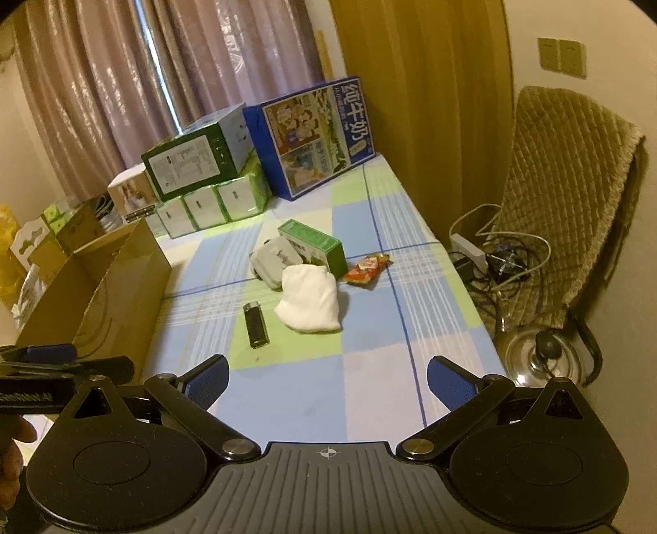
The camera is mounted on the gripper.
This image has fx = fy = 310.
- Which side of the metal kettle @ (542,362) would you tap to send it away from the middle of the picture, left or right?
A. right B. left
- B
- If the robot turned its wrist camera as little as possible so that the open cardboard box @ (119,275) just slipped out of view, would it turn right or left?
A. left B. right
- B
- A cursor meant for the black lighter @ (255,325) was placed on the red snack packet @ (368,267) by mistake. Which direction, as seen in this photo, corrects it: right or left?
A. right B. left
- B
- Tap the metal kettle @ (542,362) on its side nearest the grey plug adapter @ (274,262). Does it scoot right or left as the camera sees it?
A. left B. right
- B
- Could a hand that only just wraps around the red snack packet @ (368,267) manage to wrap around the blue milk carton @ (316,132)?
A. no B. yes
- A
